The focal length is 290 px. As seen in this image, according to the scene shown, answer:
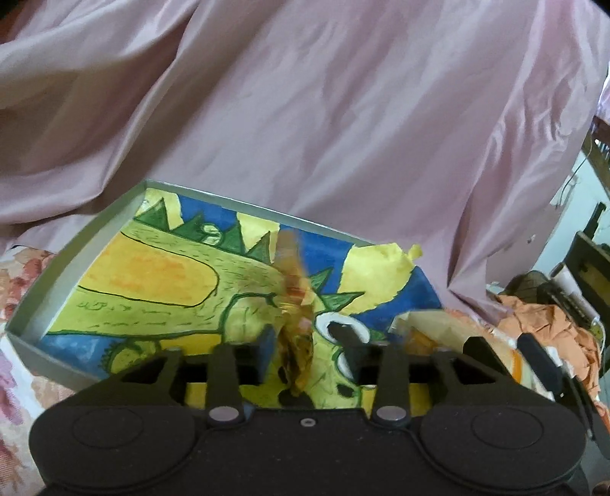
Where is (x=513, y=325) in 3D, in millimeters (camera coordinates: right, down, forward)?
(430, 129, 473)

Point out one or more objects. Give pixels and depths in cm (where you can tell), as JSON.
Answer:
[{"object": "shallow grey box", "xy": [78, 244], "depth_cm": 17.2}, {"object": "bedspread", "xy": [15, 366]}, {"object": "small orange snack packet", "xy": [296, 301]}]

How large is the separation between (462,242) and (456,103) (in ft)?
0.975

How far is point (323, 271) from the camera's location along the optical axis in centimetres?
33.2

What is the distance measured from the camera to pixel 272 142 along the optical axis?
34.4cm

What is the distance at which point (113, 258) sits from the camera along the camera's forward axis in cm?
21.2

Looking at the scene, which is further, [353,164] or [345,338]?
[353,164]

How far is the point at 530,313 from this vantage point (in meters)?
0.557

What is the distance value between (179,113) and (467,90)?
0.399 m

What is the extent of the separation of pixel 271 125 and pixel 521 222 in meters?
0.516

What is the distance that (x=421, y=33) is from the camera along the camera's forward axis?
258 mm

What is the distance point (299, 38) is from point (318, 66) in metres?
0.051

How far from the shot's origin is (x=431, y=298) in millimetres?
304

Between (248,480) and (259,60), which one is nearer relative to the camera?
(248,480)

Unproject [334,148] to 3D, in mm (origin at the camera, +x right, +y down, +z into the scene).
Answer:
(34, -148, 346)

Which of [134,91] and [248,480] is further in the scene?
[134,91]

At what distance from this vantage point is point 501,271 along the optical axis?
0.704m

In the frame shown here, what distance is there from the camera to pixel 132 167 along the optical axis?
10.87 inches
